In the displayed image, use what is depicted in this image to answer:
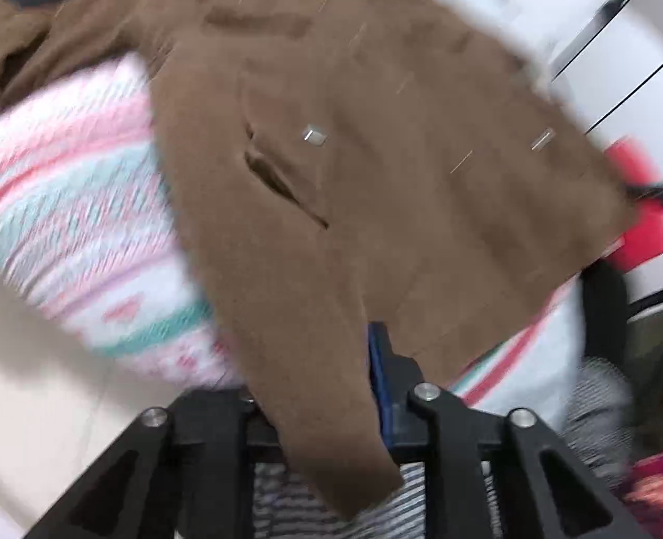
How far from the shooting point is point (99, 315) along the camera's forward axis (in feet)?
0.594

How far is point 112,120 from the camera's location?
8.78 inches

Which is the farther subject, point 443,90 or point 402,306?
point 443,90

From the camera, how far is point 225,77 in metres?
0.276

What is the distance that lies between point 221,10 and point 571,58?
78.99 inches

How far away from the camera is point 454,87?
395 millimetres

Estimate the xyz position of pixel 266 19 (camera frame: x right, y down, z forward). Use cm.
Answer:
(-9.5, -35.1, 34.7)

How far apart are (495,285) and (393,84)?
271 millimetres

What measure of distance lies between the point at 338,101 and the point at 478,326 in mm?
269

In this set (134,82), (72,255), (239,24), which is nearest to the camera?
(72,255)

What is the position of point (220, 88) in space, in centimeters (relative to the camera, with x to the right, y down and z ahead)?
(-11.0, -17.5, 26.6)

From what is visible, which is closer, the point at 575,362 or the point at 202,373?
the point at 202,373

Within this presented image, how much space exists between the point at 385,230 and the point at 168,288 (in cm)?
18.1

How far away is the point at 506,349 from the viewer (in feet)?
0.831

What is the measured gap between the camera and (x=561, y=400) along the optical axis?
0.830 feet

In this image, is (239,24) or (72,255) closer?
(72,255)

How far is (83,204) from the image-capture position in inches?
7.67

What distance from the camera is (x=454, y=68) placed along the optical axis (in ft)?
1.372

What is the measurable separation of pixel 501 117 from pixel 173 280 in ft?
1.550

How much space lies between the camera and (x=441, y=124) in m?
0.352

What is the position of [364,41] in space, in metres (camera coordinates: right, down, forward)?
(0.046, -0.327, 0.376)

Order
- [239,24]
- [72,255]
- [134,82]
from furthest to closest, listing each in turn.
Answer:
1. [239,24]
2. [134,82]
3. [72,255]

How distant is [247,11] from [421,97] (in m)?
0.283
